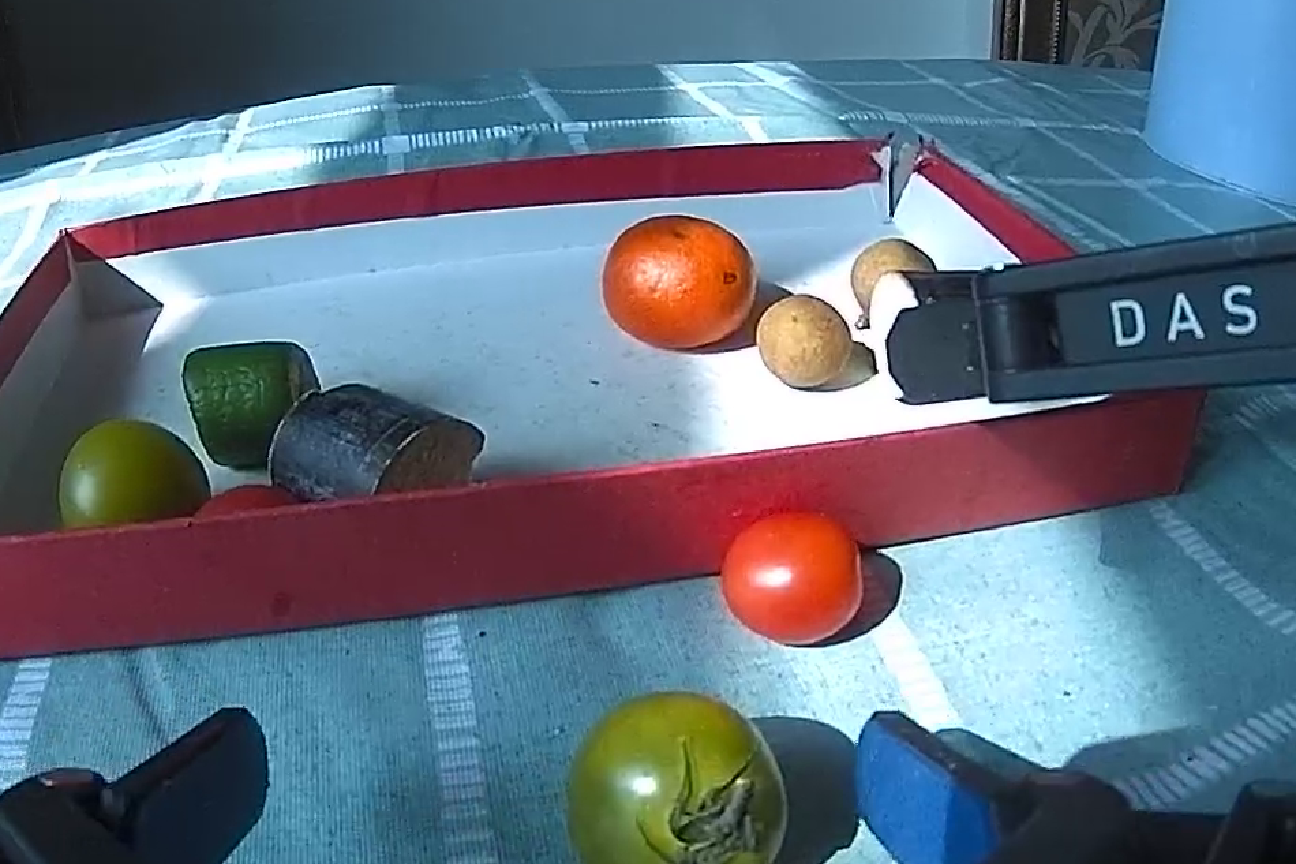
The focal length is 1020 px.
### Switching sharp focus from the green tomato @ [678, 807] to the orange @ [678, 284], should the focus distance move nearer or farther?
farther

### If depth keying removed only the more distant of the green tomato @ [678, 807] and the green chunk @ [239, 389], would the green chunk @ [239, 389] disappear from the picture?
yes

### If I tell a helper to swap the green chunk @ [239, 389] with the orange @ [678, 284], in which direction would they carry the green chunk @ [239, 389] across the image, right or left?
right

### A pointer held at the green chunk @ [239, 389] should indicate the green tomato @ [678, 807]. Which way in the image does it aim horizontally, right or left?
right

